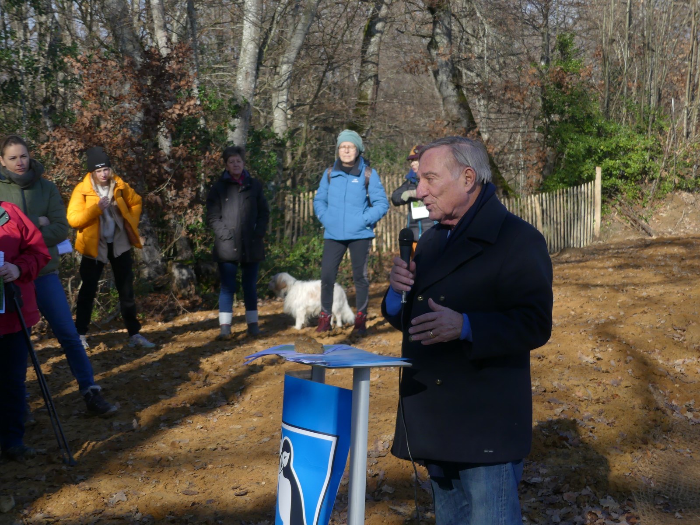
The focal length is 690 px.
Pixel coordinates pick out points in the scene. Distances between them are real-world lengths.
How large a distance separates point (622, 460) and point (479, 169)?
366 centimetres

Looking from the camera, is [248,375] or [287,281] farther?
[287,281]

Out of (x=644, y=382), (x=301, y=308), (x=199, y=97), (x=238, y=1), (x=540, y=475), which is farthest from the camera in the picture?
(x=238, y=1)

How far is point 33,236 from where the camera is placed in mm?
5082

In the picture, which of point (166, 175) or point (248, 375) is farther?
point (166, 175)

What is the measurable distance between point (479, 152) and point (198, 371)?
5700mm

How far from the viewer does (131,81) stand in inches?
398

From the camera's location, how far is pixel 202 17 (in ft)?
59.8

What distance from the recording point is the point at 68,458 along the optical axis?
5328 millimetres

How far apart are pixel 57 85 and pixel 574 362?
28.3 feet

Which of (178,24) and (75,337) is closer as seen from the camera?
(75,337)

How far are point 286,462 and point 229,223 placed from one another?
563 centimetres

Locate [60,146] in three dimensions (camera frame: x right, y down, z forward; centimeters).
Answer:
(-395, -159, 947)

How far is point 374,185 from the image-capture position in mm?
8062

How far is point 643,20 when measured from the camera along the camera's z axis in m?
19.7

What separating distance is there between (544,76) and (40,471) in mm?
17088

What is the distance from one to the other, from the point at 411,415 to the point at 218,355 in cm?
577

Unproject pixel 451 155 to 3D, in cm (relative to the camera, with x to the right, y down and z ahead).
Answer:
(40, -42, 273)

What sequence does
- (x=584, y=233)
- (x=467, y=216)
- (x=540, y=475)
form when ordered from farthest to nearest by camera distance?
(x=584, y=233) > (x=540, y=475) > (x=467, y=216)

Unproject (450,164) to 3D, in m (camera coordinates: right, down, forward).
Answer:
(0.40, -0.39, 2.72)

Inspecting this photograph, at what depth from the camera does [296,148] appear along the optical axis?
53.6 ft

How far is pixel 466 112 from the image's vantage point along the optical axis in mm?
18391

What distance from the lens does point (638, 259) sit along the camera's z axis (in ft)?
43.1
